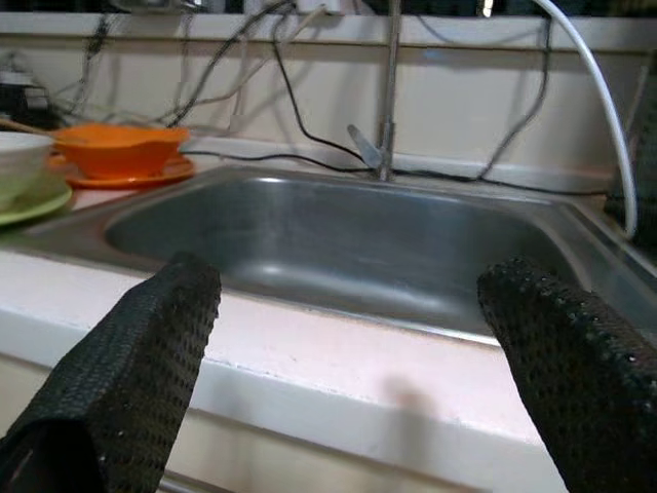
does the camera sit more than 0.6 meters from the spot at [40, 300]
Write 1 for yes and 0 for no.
0
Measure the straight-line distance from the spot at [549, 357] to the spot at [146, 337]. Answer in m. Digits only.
0.072
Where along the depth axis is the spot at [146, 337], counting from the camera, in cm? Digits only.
6.6
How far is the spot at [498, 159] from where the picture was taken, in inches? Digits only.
25.7
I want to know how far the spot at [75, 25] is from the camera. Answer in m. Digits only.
0.778
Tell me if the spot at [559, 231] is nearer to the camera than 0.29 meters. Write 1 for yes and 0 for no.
0
